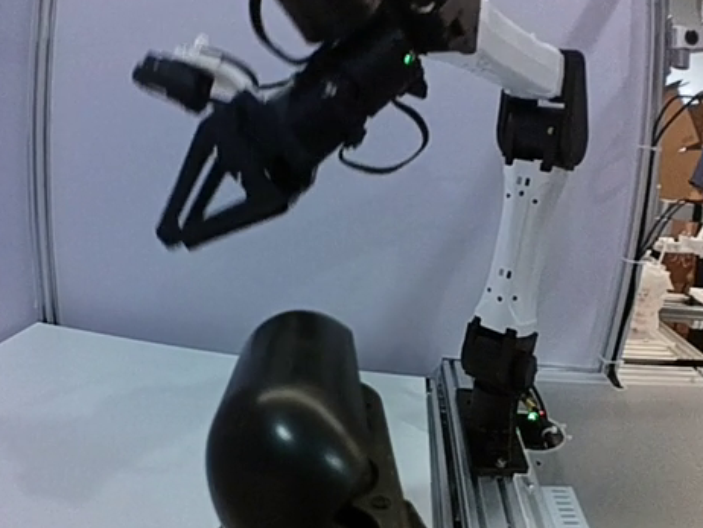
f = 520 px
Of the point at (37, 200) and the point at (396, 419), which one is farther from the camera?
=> the point at (37, 200)
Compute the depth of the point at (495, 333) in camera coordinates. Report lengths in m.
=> 0.565m
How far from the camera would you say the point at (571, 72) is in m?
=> 0.483m
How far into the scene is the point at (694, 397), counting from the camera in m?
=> 0.723m
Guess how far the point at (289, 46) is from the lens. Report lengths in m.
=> 0.745m
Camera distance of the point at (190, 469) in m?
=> 0.514m
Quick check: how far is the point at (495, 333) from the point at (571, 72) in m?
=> 0.297m
